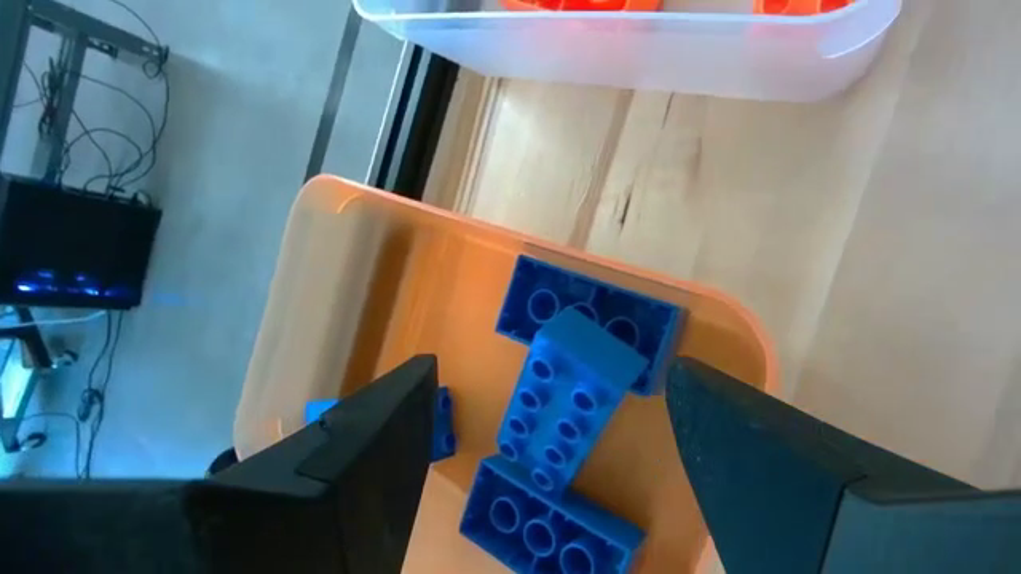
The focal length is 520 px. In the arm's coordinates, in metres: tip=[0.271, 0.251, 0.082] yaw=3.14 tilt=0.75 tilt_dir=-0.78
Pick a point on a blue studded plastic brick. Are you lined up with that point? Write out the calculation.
Blue studded plastic brick: at (583, 369)
Going straight down, the gripper lands at: (642, 377)
Offset right in the picture ≈ -0.017 m
Offset up in the picture ≈ 0.003 m
Picture right, in the arm's axes = (cos(yaw), sin(yaw)) = (cos(3.14), sin(3.14)) = (-1.000, 0.002)
Picture up, in the arm's axes = (-sin(yaw), cos(yaw)) = (-0.002, -1.000)
Move = offset right × picture right + offset up × picture up = -0.017 × (-1.000, 0.002) + 0.003 × (-0.002, -1.000) = (0.017, -0.003) m
New position = tip + move = (0.271, 0.251) + (0.017, -0.003) = (0.288, 0.248) m
Distance to move = √(0.017² + (-0.003)²) = 0.017 m
Lined up (within 0.02 m)? 0.017 < 0.02, so yes
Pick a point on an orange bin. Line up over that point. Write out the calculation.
Orange bin: at (394, 268)
Going straight down, the gripper lands at: (642, 377)
Offset right in the picture ≈ -0.137 m
Offset up in the picture ≈ 0.053 m
Picture right, in the arm's axes = (cos(yaw), sin(yaw)) = (cos(3.14), sin(3.14)) = (-1.000, 0.002)
Picture up, in the arm's axes = (-sin(yaw), cos(yaw)) = (-0.002, -1.000)
Move = offset right × picture right + offset up × picture up = -0.137 × (-1.000, 0.002) + 0.053 × (-0.002, -1.000) = (0.137, -0.053) m
New position = tip + move = (0.271, 0.251) + (0.137, -0.053) = (0.408, 0.198) m
Distance to move = √(0.137² + (-0.053)²) = 0.147 m
Lined up before moving (within 0.02 m)? 0.147 ≥ 0.02, so no
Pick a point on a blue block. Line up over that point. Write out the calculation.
Blue block: at (544, 533)
Going straight down, the gripper lands at: (642, 377)
Offset right in the picture ≈ -0.051 m
Offset up in the picture ≈ -0.058 m
Picture right, in the arm's axes = (cos(yaw), sin(yaw)) = (cos(3.14), sin(3.14)) = (-1.000, 0.002)
Picture up, in the arm's axes = (-sin(yaw), cos(yaw)) = (-0.002, -1.000)
Move = offset right × picture right + offset up × picture up = -0.051 × (-1.000, 0.002) + (-0.058) × (-0.002, -1.000) = (0.051, 0.058) m
New position = tip + move = (0.271, 0.251) + (0.051, 0.058) = (0.322, 0.309) m
Distance to move = √(0.051² + 0.058²) = 0.077 m
Lined up before moving (within 0.02 m)? 0.077 ≥ 0.02, so no
